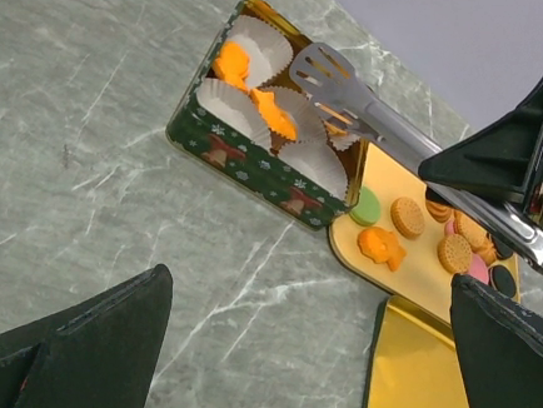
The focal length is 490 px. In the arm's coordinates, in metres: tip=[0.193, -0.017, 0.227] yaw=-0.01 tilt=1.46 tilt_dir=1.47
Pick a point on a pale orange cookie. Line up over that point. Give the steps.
Pale orange cookie: at (407, 214)
Where the gripper would land: (86, 396)
Gap right in the image ≈ 0.282 m
Gap up in the image ≈ 0.239 m
Image right, in the arm's axes = (cos(yaw), sin(yaw)) = (cos(-0.01), sin(-0.01)) = (1.000, -0.010)
Image up, in the arm's axes = (-sin(yaw), cos(yaw)) = (0.010, 1.000)
Move = gap right * image right + gap up * image up = 0.282 * (1.000, -0.010) + 0.239 * (0.010, 1.000) = (0.284, 0.236) m
Goal = tip + move = (0.193, -0.017) + (0.284, 0.236) = (0.477, 0.219) m
Length of the move = sqrt(0.284^2 + 0.236^2) = 0.369 m
Lined up before the move (within 0.02 m)? 0.369 >= 0.02, so no
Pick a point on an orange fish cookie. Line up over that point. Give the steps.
Orange fish cookie: at (378, 243)
Where the gripper would land: (86, 396)
Gap right in the image ≈ 0.231 m
Gap up in the image ≈ 0.182 m
Image right, in the arm's axes = (cos(yaw), sin(yaw)) = (cos(-0.01), sin(-0.01)) = (1.000, -0.010)
Image up, in the arm's axes = (-sin(yaw), cos(yaw)) = (0.010, 1.000)
Move = gap right * image right + gap up * image up = 0.231 * (1.000, -0.010) + 0.182 * (0.010, 1.000) = (0.233, 0.180) m
Goal = tip + move = (0.193, -0.017) + (0.233, 0.180) = (0.426, 0.163) m
Length of the move = sqrt(0.233^2 + 0.180^2) = 0.294 m
Lined up before the move (within 0.02 m)? 0.294 >= 0.02, so no
